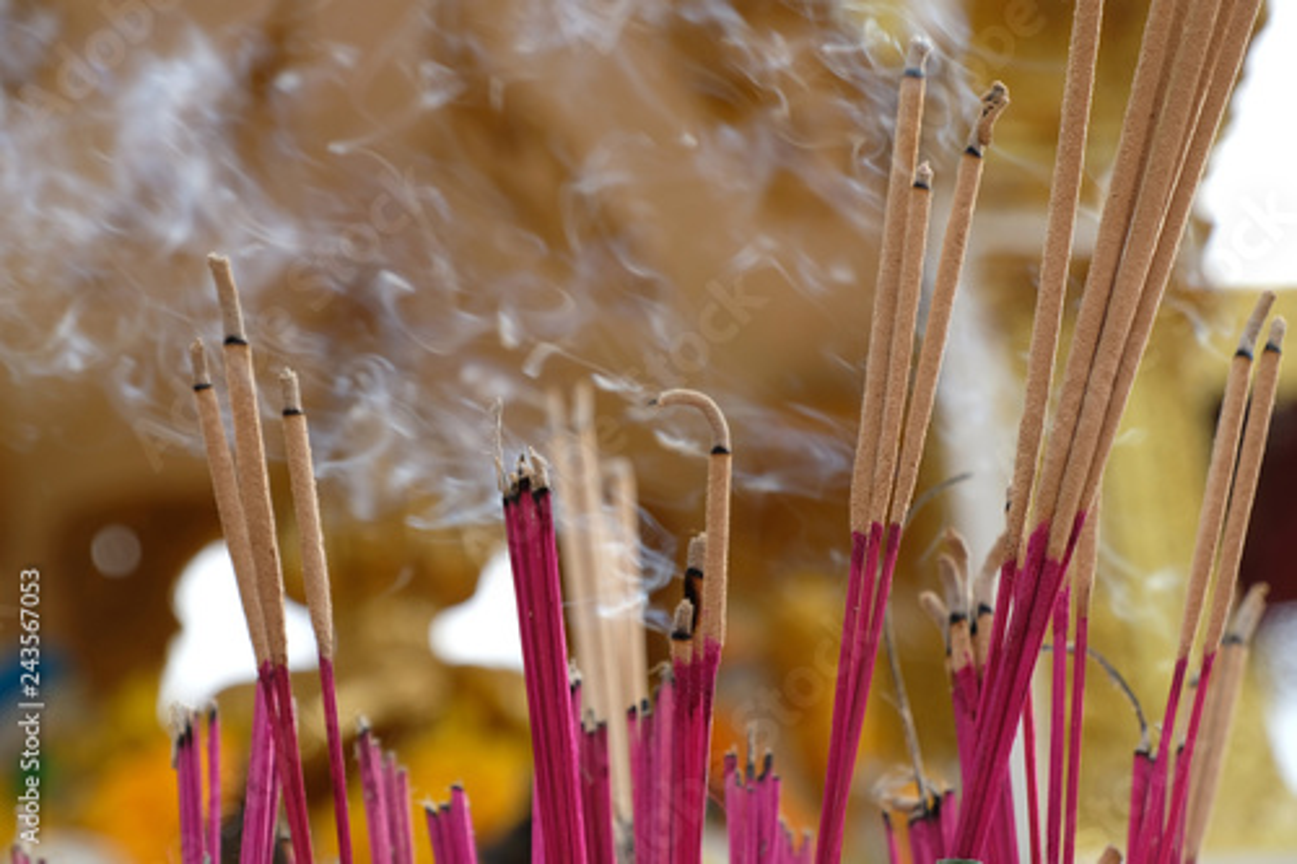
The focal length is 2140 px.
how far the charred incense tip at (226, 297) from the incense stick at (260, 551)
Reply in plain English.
My estimate is 47 mm.
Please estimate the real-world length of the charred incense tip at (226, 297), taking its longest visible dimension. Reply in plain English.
Around 17 mm long.
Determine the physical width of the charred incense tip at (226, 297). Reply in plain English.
Just about 3 mm.
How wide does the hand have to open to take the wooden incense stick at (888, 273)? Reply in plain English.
Approximately 3 mm.
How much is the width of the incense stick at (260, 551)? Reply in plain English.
Just about 4 mm.
